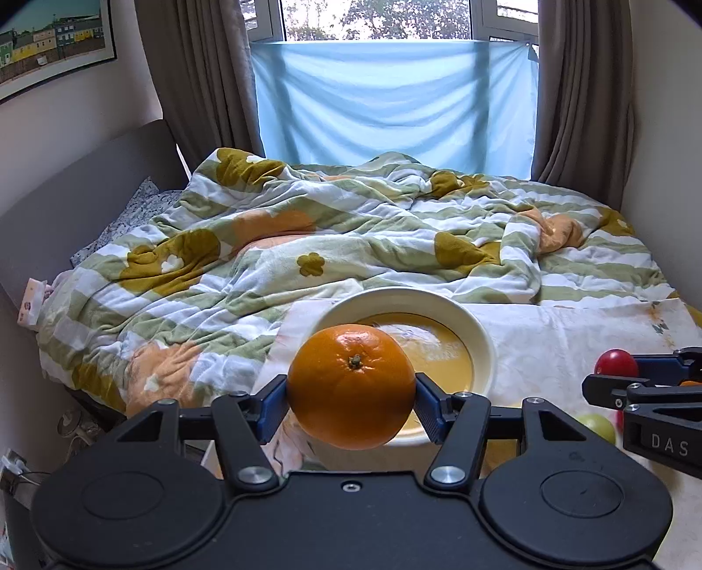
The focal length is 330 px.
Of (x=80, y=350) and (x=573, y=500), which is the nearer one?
(x=573, y=500)

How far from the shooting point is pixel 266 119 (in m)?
1.340

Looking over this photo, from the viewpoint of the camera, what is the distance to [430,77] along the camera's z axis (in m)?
1.117

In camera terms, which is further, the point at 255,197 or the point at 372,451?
the point at 255,197

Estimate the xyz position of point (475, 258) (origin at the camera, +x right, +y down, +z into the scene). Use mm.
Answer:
(288, -111, 710)

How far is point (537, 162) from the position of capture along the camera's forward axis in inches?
46.15

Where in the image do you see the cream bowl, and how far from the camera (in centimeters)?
[473,333], 33.0 centimeters

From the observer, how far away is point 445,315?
360 millimetres

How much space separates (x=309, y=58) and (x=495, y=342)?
4.642ft

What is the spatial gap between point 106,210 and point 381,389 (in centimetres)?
129.4

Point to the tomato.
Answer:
(614, 361)

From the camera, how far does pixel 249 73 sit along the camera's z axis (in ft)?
3.479

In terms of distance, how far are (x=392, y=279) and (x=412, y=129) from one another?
94.2 cm

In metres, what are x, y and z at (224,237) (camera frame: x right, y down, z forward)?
(-0.352, -0.193, 0.856)

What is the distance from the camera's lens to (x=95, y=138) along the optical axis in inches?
34.42

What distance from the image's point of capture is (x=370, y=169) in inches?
45.29

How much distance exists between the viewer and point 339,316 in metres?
0.368

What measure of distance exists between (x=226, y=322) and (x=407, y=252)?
44.2cm

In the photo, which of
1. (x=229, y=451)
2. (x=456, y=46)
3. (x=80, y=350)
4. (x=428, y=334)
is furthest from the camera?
(x=456, y=46)

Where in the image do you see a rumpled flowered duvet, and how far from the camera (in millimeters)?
[351,236], 775 millimeters
